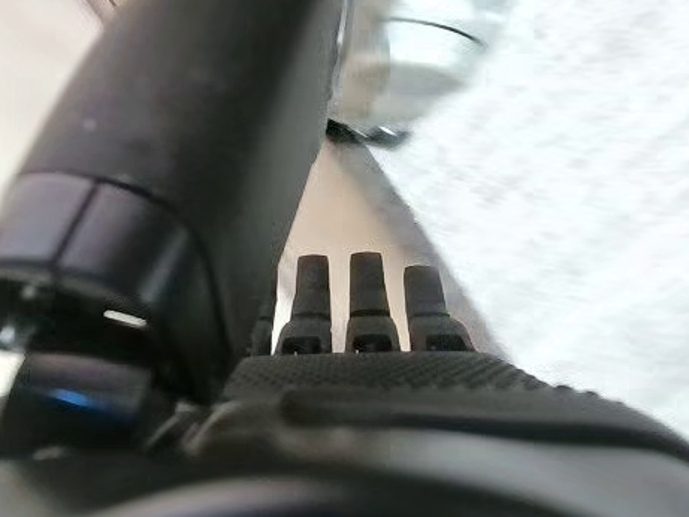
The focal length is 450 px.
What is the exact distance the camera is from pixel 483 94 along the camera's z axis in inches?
20.99

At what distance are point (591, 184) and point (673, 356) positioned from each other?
0.228m

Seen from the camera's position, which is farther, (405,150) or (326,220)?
(405,150)

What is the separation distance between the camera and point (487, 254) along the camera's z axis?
56.7 centimetres

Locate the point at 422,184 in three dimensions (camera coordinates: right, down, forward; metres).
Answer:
(0.094, -0.091, 0.557)

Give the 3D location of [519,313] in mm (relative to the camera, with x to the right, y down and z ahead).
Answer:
(212, 66, 578)

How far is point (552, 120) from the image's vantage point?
53.3cm

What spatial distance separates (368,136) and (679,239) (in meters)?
0.370

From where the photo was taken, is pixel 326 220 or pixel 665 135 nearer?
pixel 326 220

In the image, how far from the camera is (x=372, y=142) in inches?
21.67

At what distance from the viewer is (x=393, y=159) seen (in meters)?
0.553

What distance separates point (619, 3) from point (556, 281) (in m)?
0.312

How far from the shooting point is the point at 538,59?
1.712ft

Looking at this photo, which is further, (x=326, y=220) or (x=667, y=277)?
(x=667, y=277)

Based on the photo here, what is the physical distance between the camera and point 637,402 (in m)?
0.588

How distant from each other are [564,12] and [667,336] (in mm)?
390

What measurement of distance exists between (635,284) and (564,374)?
135 mm

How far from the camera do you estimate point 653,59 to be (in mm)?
513

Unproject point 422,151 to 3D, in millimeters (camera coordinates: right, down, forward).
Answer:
(92, -129, 549)

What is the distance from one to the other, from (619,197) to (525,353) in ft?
0.693

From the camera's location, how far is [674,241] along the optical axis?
54.6 centimetres
